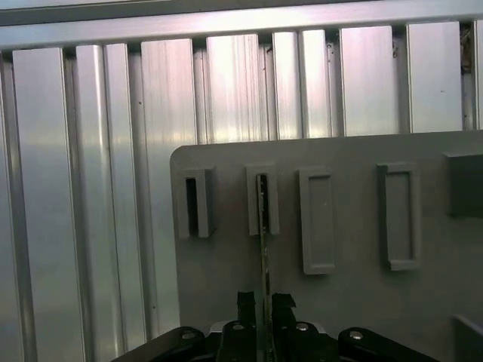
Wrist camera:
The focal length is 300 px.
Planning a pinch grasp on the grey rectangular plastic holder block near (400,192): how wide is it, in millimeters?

Approx. 21 mm.

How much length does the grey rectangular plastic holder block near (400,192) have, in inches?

Approx. 2.3 in.

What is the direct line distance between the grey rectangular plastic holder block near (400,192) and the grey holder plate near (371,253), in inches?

Approx. 1.5 in.

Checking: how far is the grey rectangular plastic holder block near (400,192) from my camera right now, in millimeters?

Approx. 163 mm.

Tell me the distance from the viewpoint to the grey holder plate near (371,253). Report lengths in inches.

Approx. 6.8 in.

